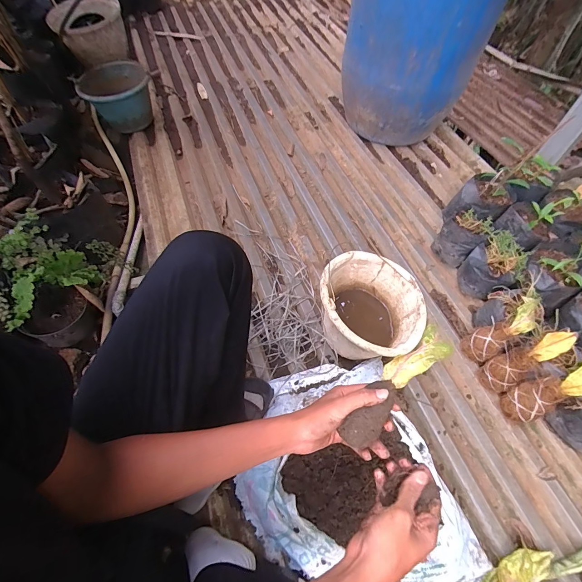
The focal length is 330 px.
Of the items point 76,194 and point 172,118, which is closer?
point 76,194

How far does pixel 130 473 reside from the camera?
0.37 meters

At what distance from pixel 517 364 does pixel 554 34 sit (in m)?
1.90

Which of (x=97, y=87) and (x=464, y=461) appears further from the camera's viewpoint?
(x=97, y=87)

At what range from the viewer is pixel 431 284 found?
96.5cm

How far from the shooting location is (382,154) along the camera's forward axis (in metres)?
1.29

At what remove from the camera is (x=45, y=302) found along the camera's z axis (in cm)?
74.8

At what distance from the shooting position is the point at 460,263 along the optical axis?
0.96 meters

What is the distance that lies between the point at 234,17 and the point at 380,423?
7.105 feet

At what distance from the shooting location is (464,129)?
4.614 ft

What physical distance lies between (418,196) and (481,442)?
81.3 cm

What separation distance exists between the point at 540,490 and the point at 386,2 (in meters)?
1.35

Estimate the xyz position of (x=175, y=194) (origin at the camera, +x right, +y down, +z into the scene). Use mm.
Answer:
(-387, -323, 1087)

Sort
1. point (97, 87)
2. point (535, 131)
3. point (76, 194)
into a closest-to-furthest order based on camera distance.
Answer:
point (76, 194), point (97, 87), point (535, 131)

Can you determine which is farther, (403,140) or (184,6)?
(184,6)

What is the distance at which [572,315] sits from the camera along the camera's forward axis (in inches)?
30.60

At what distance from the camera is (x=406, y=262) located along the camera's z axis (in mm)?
1006

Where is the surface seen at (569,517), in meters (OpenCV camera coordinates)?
(0.555, 0.452, 0.650)

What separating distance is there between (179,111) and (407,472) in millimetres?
1465

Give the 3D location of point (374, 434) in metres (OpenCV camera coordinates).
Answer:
(0.105, 0.180, 0.407)

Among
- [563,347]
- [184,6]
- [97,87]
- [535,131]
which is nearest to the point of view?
[563,347]

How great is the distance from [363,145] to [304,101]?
355mm

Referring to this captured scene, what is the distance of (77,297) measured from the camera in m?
0.76
